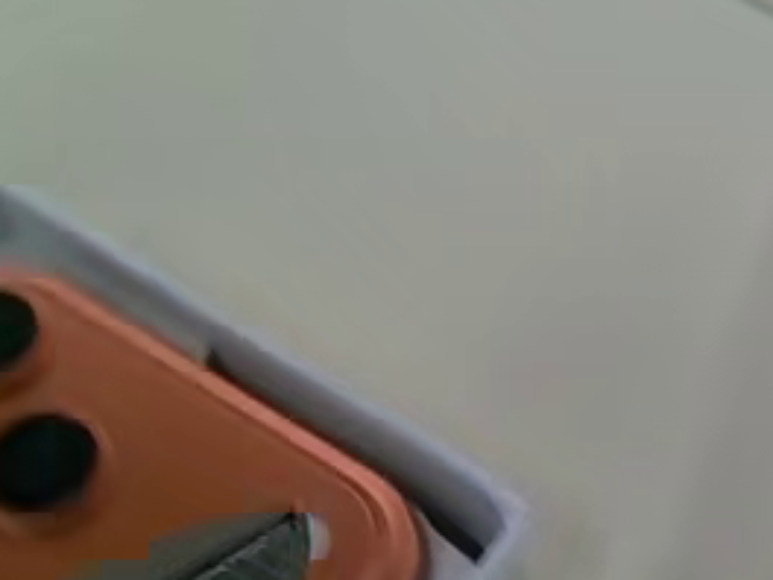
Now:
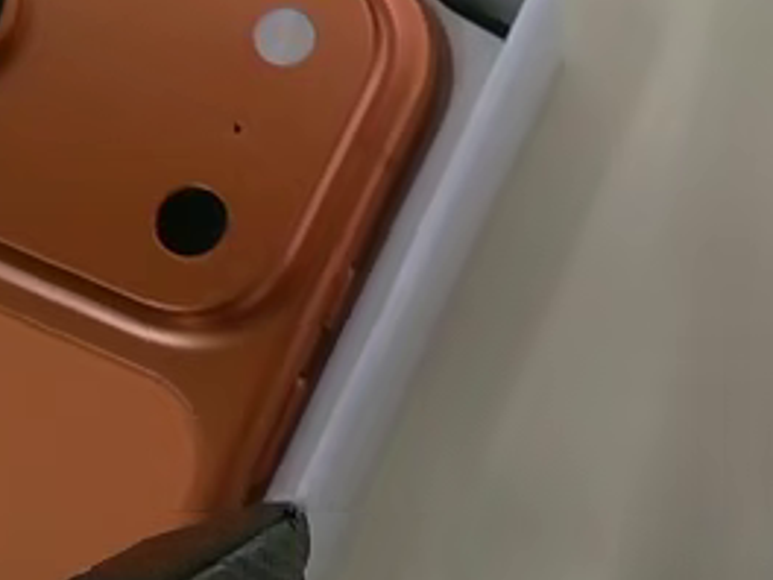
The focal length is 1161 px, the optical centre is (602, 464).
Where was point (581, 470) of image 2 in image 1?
out of view
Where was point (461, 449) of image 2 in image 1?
out of view
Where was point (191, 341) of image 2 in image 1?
out of view
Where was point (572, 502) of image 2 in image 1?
out of view
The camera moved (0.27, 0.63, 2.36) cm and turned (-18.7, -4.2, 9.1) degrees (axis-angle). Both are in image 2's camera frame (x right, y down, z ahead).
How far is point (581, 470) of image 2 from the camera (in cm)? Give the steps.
Match in image 1: out of view, so can't triangulate
Depth by eye ~ 14.0 cm
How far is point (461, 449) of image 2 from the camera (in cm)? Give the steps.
Match in image 1: out of view, so can't triangulate
Depth by eye ~ 14.0 cm
